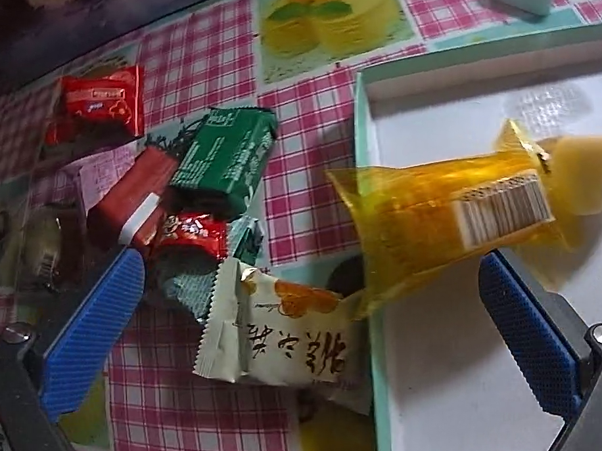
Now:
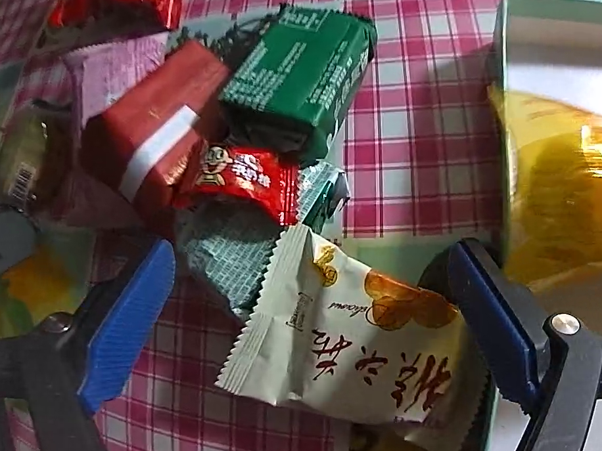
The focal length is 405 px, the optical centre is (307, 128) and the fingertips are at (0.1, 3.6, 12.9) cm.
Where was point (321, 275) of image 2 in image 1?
[247, 287]
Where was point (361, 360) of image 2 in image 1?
[281, 341]
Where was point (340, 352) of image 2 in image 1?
[266, 336]
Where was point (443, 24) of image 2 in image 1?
[328, 98]
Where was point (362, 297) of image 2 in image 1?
[274, 298]
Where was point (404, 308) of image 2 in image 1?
[303, 301]
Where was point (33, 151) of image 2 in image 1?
[52, 241]
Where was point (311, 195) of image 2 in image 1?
[236, 238]
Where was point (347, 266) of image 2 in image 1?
[262, 279]
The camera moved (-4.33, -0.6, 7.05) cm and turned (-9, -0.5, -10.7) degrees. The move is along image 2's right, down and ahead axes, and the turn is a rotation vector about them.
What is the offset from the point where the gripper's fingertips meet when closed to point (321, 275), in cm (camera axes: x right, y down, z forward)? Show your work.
Same point in image 1: (247, 287)
Lens distortion: too large to triangulate
Estimated depth ≈ 12.5 cm
Right of the camera ≈ 0.5 cm
Down from the camera ≈ 4.8 cm
Offset = (right, down, depth) - fingertips = (0.5, 4.8, 12.5) - (0.1, 3.6, 12.9) = (0.4, 1.2, -0.4) cm
Between the fingers? yes
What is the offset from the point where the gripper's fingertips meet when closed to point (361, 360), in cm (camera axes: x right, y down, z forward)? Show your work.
Same point in image 1: (281, 341)
Lens distortion: too large to triangulate
Estimated depth ≈ 11.2 cm
Right of the camera ≈ 1.7 cm
Down from the camera ≈ 7.4 cm
Offset = (right, down, depth) - fingertips = (1.7, 7.4, 11.2) - (0.1, 3.6, 12.9) = (1.6, 3.8, -1.7) cm
Between the fingers? no
